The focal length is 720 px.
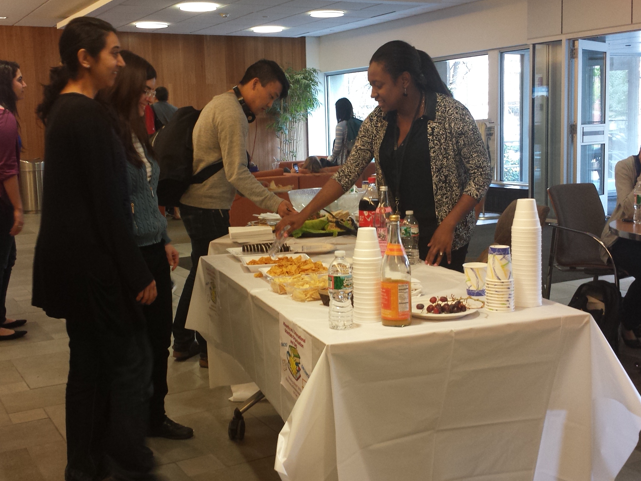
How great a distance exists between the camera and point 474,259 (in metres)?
5.97

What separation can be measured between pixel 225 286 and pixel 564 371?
131cm

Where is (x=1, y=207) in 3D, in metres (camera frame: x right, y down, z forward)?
(-1.89, -0.19, 4.25)

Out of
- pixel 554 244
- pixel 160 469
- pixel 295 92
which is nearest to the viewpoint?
pixel 160 469

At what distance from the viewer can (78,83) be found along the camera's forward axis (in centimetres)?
225

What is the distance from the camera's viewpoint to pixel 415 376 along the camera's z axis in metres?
1.94

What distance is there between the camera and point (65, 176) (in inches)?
82.0

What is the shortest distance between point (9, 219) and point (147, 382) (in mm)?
2394

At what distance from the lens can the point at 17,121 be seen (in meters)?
4.11

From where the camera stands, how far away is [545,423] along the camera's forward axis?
212 centimetres

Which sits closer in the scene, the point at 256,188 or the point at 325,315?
the point at 325,315

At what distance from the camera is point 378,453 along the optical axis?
6.39 feet

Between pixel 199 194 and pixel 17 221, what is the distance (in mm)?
1316

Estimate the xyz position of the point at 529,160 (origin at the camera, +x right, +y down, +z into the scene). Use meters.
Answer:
(2.68, -1.02, 9.27)

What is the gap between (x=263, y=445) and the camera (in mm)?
3009

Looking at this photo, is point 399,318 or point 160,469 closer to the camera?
point 399,318

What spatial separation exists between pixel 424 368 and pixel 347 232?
1.57m

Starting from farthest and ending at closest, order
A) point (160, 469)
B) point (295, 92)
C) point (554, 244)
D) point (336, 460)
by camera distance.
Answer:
point (295, 92) > point (554, 244) > point (160, 469) > point (336, 460)

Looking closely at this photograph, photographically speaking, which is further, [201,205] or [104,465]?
[201,205]

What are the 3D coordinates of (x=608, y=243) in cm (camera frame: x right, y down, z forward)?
(164, 1, 417)

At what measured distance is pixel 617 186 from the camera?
4.42 metres

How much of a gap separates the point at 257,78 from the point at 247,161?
0.42 meters

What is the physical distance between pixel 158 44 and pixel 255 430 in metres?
10.7
